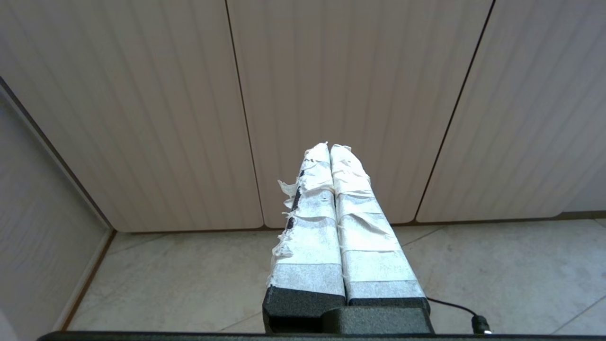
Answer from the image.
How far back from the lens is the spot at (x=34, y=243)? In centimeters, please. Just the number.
65.9
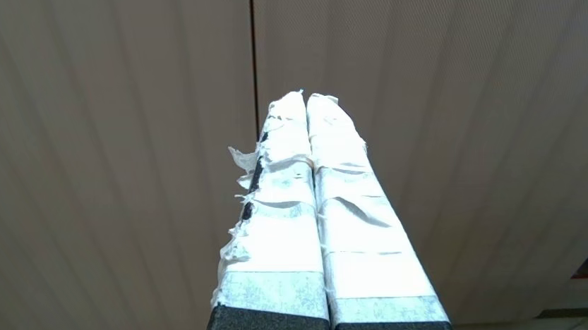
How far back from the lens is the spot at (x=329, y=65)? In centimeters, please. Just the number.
36.0
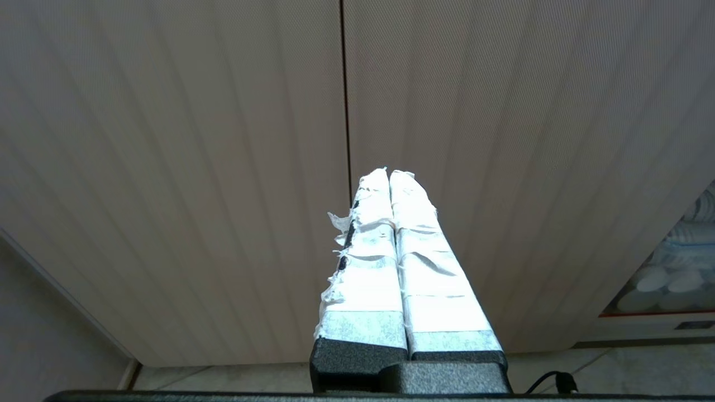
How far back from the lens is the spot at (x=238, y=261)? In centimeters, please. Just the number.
48.0
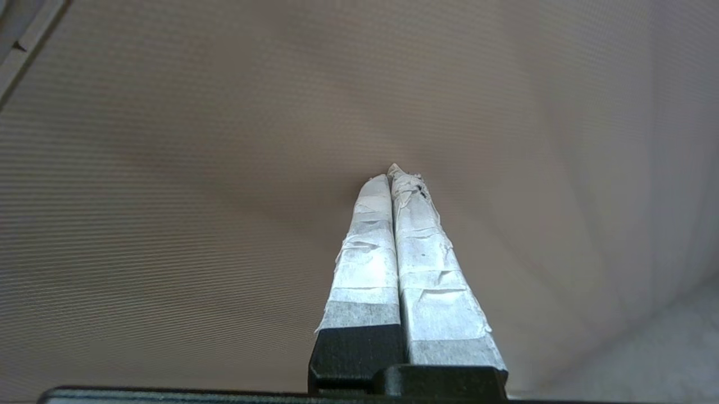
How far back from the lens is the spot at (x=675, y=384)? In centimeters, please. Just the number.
61.9
